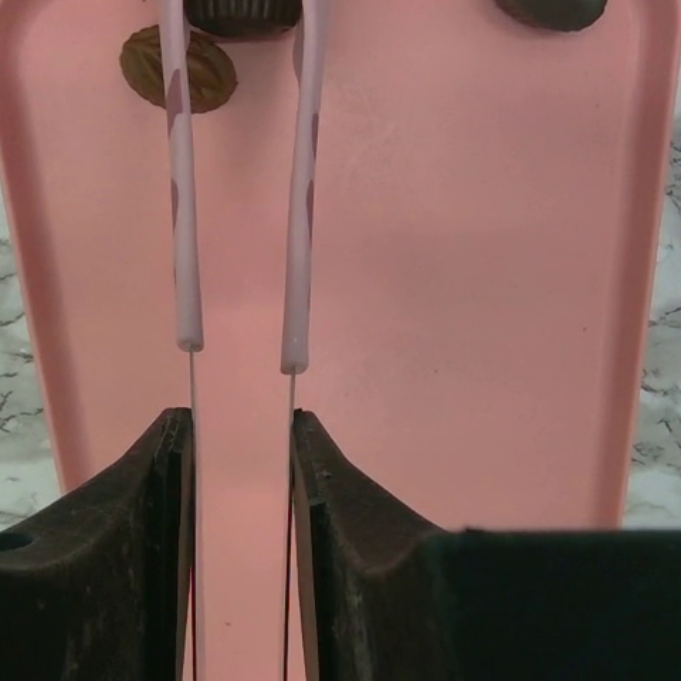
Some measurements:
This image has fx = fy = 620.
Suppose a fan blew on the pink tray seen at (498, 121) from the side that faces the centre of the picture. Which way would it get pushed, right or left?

Right

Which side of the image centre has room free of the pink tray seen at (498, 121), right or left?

Left

